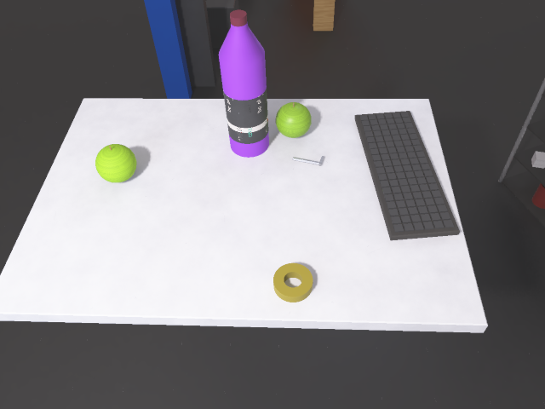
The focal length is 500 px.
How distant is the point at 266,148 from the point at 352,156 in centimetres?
19.0

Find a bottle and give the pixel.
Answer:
(244,89)

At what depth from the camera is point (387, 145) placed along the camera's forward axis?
108.0 cm

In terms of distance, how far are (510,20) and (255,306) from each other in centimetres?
273.5

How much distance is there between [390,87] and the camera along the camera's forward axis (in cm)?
248.5

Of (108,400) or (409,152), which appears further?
(108,400)

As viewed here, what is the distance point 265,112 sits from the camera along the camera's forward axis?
103.1cm

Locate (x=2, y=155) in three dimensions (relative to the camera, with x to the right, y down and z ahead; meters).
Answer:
(-1.224, -0.222, 2.248)

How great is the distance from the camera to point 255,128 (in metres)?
1.035

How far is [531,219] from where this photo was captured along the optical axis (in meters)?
1.913

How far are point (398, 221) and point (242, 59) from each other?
42.1 cm

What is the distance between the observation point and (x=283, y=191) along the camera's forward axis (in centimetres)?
102.5

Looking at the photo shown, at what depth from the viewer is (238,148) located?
3.548 ft

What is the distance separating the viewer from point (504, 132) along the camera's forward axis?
224.0cm

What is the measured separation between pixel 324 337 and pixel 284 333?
12.9cm

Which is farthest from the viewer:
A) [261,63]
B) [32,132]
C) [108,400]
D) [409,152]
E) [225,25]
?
[225,25]

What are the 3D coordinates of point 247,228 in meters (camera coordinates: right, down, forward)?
(-0.049, 0.047, 0.964)

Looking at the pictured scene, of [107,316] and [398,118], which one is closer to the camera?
[107,316]
